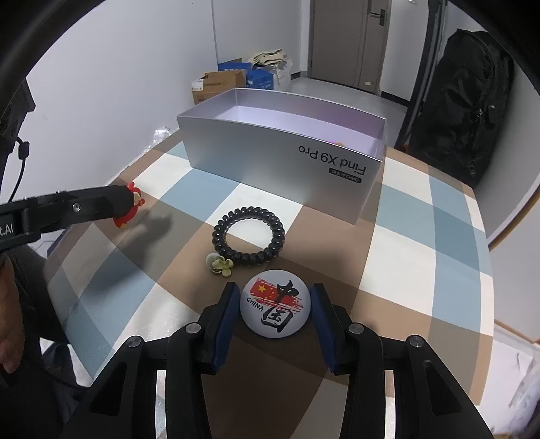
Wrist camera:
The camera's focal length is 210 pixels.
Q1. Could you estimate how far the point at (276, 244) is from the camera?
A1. It's about 14.4 centimetres away.

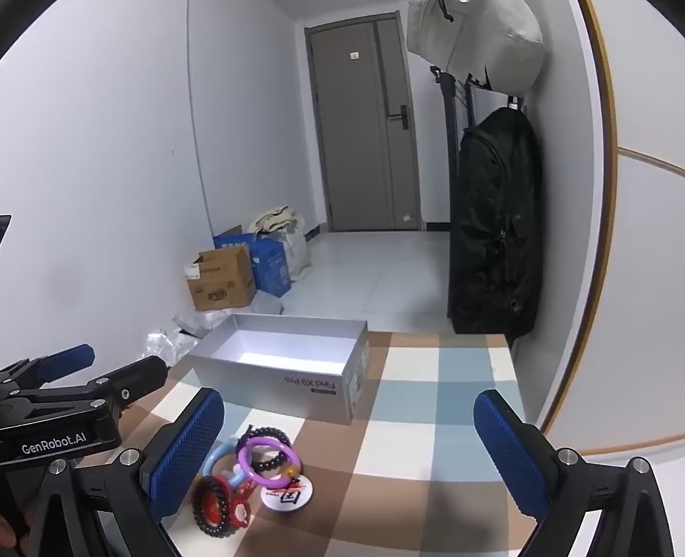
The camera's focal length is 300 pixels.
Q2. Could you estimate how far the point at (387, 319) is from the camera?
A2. It's about 125.7 centimetres away.

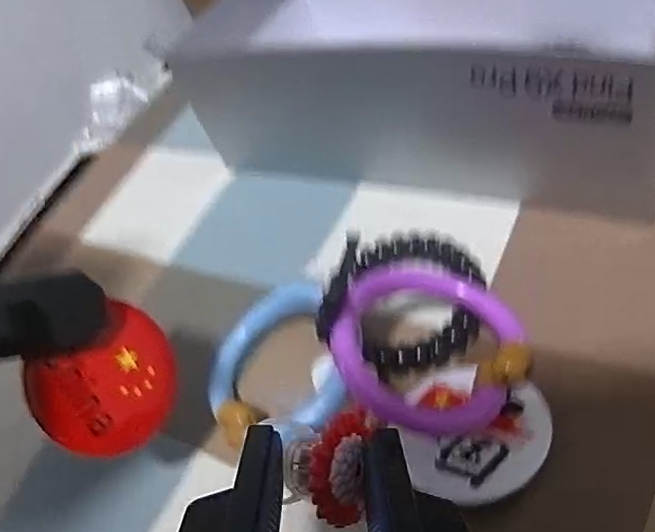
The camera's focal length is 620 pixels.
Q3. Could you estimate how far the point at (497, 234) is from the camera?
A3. It's about 19.7 centimetres away.

